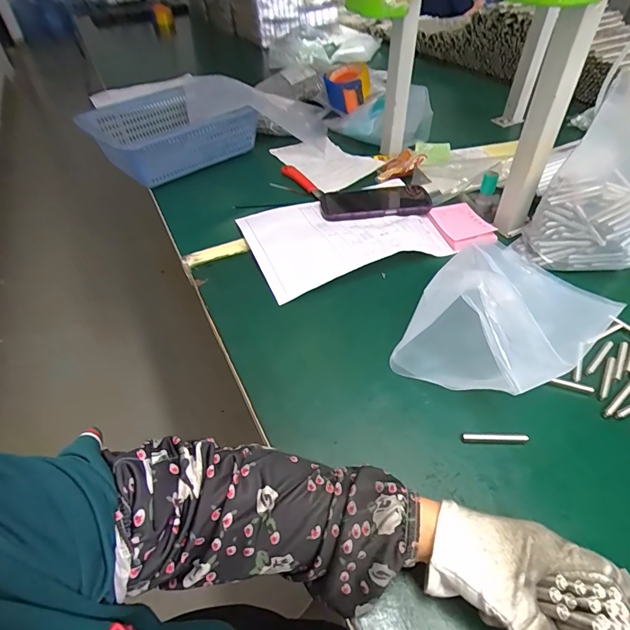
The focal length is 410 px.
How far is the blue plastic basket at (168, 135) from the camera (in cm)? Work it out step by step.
Edges: (104, 154), (253, 109)
Actual span: about 29.7 cm
Span in pixels = sqrt((253 - 104)^2 + (154 - 109)^2) = 156 px
Depth = focal length * actual span / span in pixels = 410 * 29.7 / 156 = 78.1 cm
